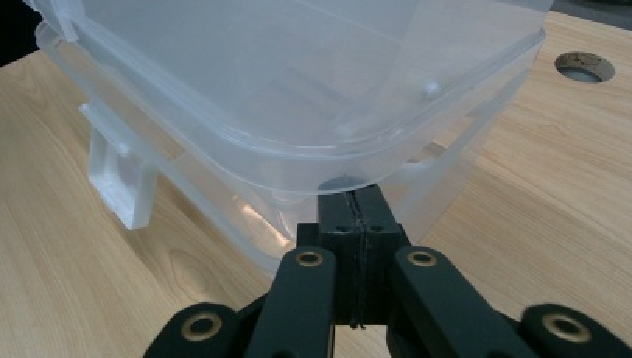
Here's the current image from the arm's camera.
Prompt: How far is pixel 355,195 from me, looking through this camera (inches)? Leave out the unit.
Response: 4.3

Prompt: distance from pixel 78,347 to pixel 77,336 (inches)? Leave out the unit.
Response: 0.3

Prompt: At what distance from the camera does pixel 78,347 appear (inches)? Leave out the unit.
Response: 8.4

Prompt: What is the distance between the camera and pixel 484,157 (inches)? Leave out the unit.
Response: 10.7

Prompt: Is it more than 4 inches from the camera to pixel 621,192?
Response: Yep.

Prompt: I'd like the distance from the camera to pixel 77,336. Report lengths in inches. Leave out the unit.
Response: 8.5

